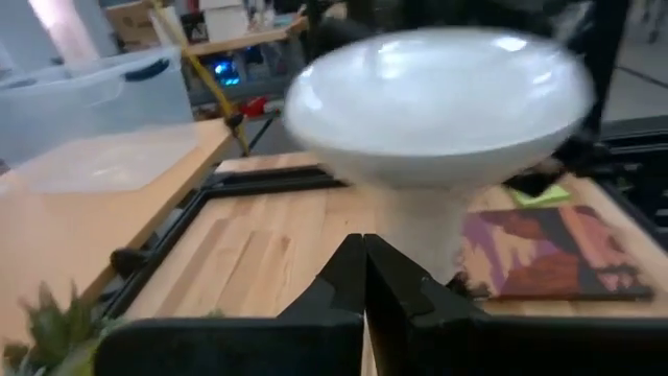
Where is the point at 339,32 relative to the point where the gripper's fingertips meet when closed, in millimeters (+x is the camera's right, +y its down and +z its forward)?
(-8, -123, 115)

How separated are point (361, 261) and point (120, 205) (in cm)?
78.5

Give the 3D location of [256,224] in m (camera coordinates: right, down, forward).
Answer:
(-0.145, 0.063, 0.613)

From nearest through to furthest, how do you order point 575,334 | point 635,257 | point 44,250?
point 575,334, point 635,257, point 44,250

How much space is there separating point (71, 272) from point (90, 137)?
0.963ft

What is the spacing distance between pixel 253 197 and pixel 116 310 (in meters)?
0.31

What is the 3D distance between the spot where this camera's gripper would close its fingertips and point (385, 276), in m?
0.04

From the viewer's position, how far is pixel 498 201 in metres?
0.53

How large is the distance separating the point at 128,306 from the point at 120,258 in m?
0.09

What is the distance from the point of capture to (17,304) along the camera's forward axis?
0.49 metres

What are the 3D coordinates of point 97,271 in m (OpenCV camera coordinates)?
(-0.380, 0.130, 0.531)

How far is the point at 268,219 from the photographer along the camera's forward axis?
2.024 ft

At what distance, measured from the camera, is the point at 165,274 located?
53.2 centimetres

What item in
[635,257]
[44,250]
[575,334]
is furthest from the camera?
[44,250]

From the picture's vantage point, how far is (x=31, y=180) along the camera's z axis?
78.7 centimetres

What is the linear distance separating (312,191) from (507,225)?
0.35 metres

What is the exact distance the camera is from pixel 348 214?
594 millimetres

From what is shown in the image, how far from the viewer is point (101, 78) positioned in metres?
0.65

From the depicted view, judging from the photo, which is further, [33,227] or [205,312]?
[33,227]

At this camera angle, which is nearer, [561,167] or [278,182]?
[561,167]

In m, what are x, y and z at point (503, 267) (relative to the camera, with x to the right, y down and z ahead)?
(0.207, 0.097, 0.415)

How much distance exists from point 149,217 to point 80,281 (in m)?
0.16

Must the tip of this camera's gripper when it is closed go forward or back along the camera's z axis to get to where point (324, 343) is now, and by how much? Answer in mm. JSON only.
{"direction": "back", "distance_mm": 74}

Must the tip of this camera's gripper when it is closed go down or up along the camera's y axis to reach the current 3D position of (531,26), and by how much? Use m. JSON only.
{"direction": "up", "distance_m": 0.114}

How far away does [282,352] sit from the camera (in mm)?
35

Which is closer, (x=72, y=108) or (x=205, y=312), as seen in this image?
(x=205, y=312)

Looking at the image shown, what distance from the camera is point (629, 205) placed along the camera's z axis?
476mm
